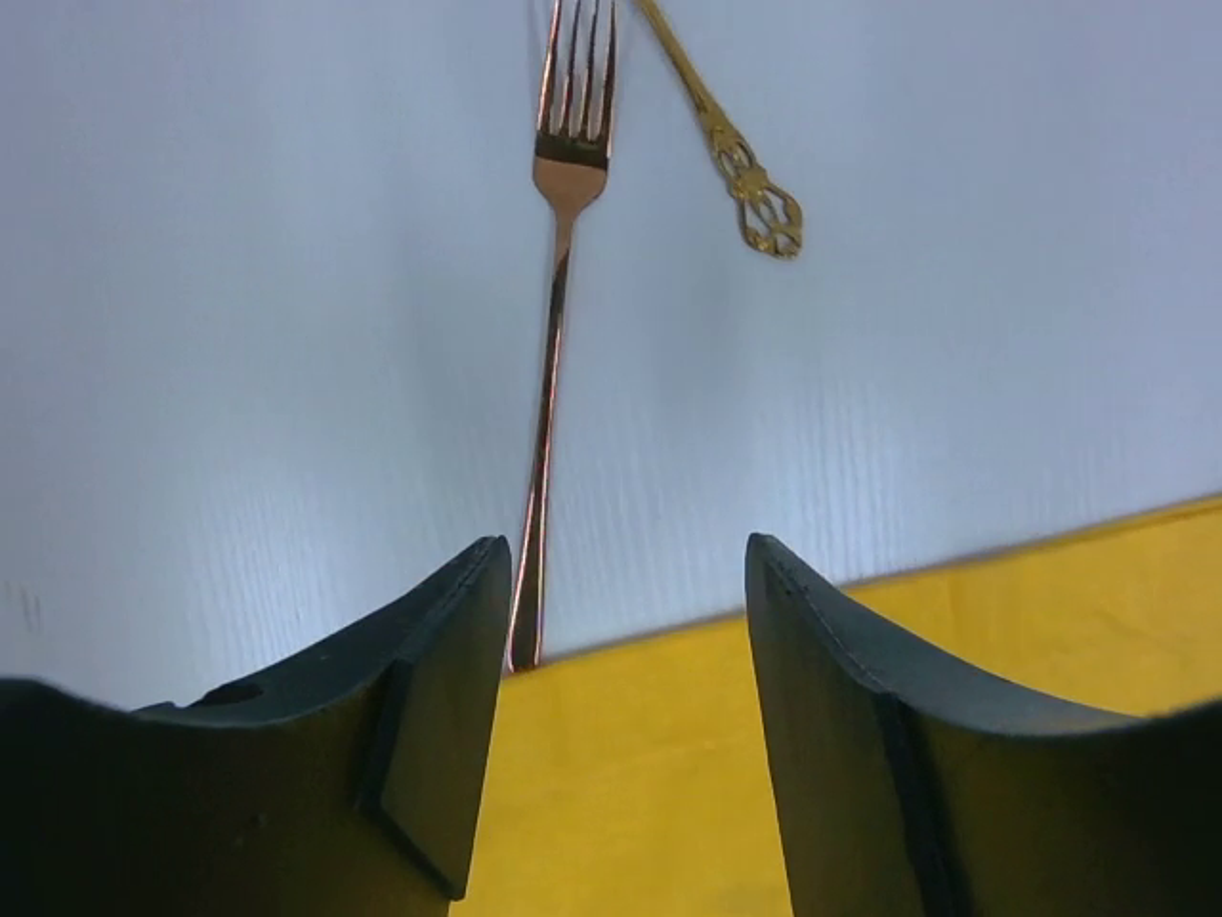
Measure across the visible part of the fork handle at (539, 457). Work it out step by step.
Real span ≈ 15.1 cm
Opposite edges: (523, 670), (558, 215)
Span in pixels = √((558 − 523)² + (670 − 215)²) = 456 px
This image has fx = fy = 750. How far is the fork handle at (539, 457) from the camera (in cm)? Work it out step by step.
Distance = focal length × real span ÷ span in pixels = 750 × 15.1 ÷ 456 = 24.8 cm
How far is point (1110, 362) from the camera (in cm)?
25.7
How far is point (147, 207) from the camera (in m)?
0.227
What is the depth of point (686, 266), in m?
0.242
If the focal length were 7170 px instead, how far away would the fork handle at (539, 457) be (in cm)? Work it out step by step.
Distance = focal length × real span ÷ span in pixels = 7170 × 15.1 ÷ 456 = 237.4 cm
